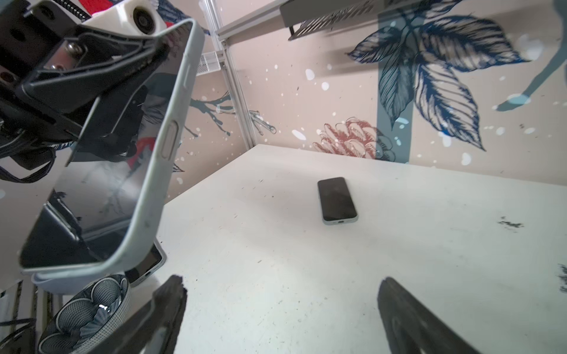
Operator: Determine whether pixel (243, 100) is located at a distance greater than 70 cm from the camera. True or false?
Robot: True
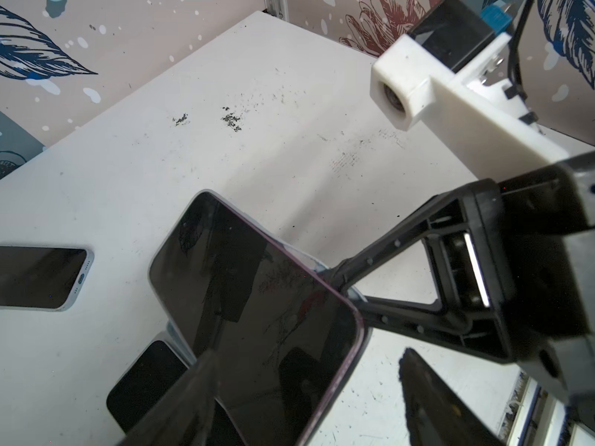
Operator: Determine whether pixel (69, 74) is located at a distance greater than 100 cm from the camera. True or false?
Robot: False
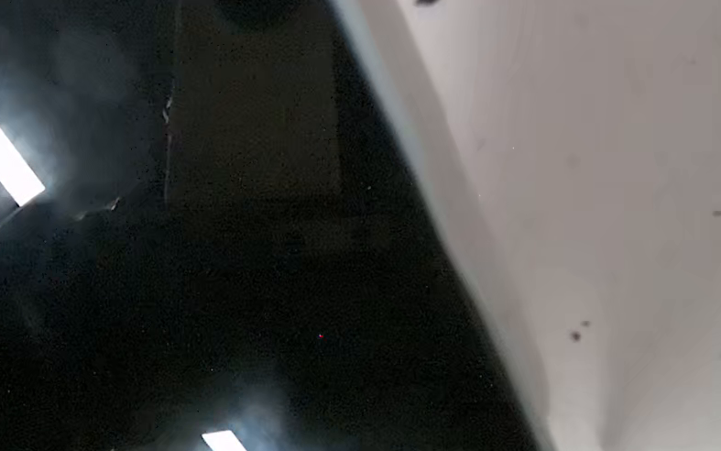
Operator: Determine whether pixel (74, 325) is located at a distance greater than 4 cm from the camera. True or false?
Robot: True
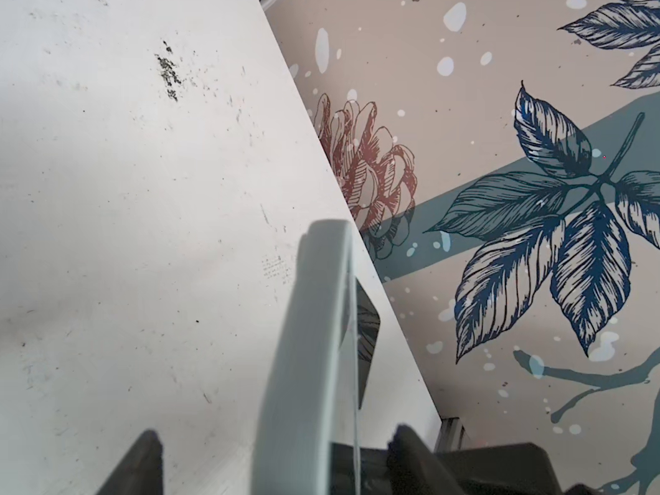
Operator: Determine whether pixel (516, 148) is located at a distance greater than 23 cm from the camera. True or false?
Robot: True
